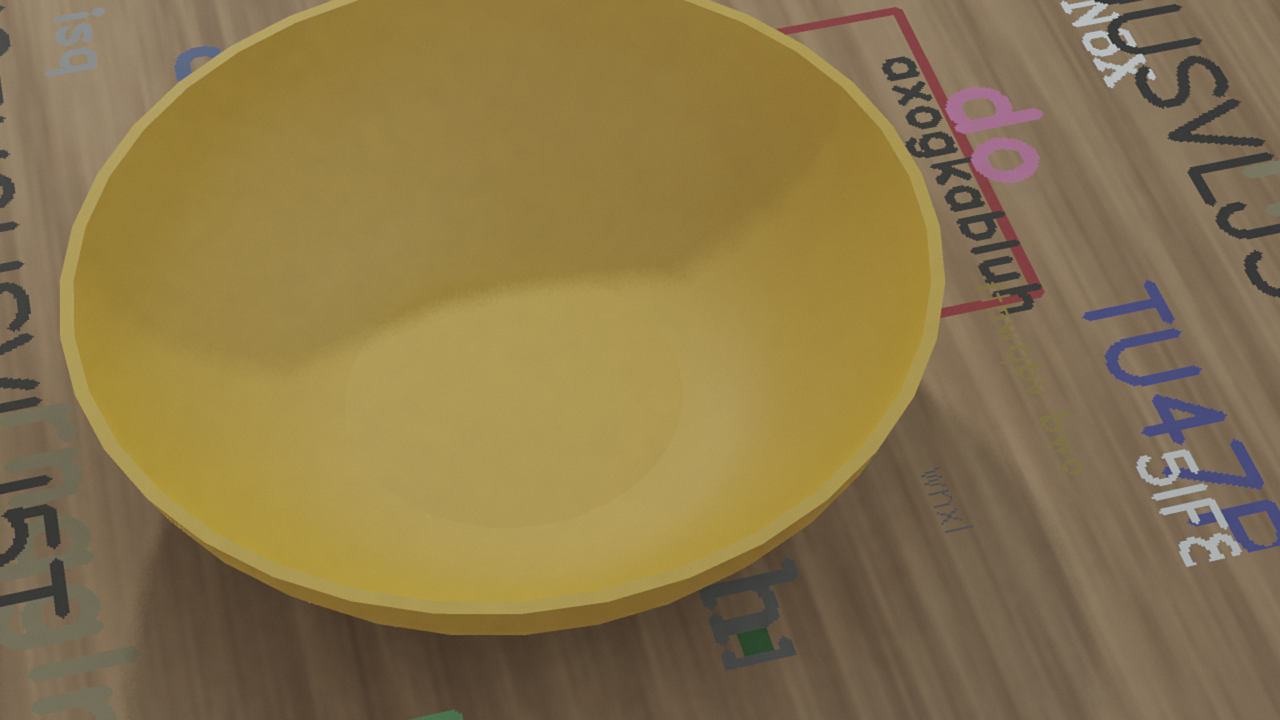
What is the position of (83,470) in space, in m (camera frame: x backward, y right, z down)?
(-0.566, -0.129, 0.026)

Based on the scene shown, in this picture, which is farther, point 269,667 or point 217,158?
point 217,158

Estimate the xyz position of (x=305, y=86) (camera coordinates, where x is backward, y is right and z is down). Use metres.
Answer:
(-0.596, -0.082, -0.067)

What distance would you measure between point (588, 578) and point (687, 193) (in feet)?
0.38

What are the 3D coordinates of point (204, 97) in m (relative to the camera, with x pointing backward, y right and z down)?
(-0.579, -0.103, -0.062)

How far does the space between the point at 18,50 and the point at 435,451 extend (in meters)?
0.19

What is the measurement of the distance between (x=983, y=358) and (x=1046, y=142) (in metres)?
0.08

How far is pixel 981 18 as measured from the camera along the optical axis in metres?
0.67

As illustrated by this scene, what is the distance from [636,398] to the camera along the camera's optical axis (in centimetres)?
57.2

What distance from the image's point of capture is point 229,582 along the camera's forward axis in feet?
1.78

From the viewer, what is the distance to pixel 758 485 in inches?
21.37

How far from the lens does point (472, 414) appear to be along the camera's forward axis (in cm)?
57.0

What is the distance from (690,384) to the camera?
0.57m

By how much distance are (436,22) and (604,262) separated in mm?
72

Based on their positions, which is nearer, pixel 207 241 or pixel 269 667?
pixel 269 667

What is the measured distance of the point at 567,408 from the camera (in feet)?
1.87

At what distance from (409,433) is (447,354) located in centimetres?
2.5

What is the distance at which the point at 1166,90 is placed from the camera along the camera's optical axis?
64.6cm

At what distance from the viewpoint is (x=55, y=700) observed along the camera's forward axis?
0.52 m

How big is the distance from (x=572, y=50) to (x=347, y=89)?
0.06m
